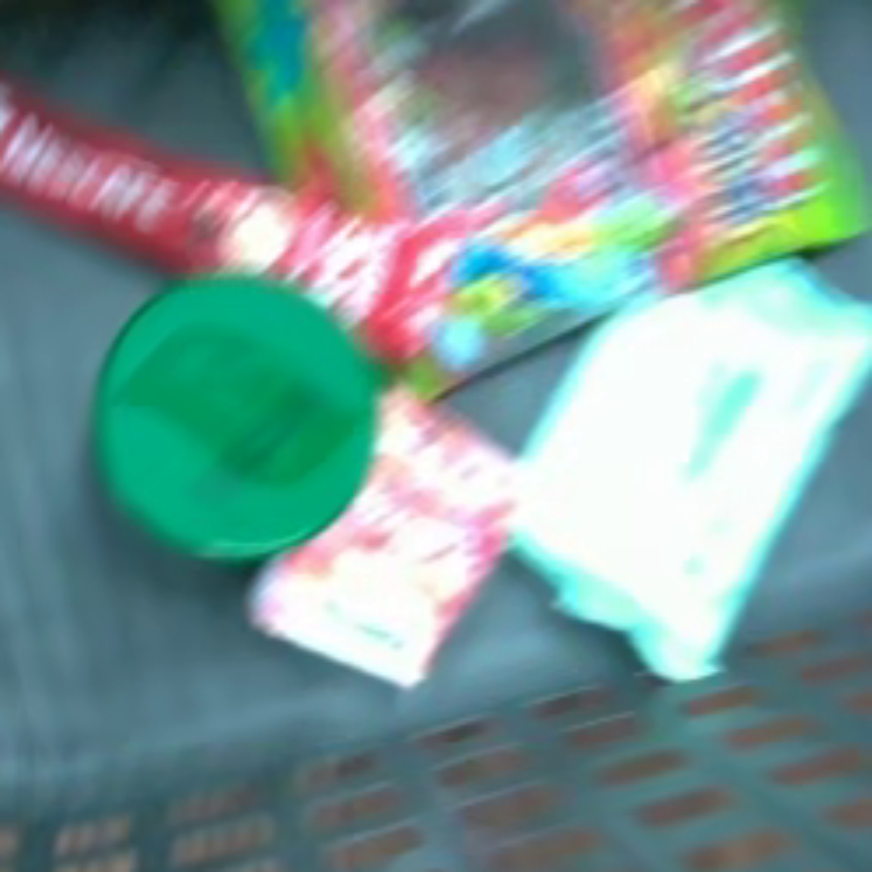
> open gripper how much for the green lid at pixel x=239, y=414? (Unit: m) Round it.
Around 0.06 m, I'd say.
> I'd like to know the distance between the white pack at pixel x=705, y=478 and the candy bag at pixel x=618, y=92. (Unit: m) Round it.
Roughly 0.11 m.
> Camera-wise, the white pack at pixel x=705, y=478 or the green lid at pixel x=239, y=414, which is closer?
The green lid is closest.
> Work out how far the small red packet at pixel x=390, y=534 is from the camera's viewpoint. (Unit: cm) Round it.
Roughly 32 cm from the viewpoint.
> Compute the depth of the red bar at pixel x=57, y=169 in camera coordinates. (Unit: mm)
Roughly 311 mm.
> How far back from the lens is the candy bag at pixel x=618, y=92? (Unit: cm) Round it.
Looks like 32 cm.
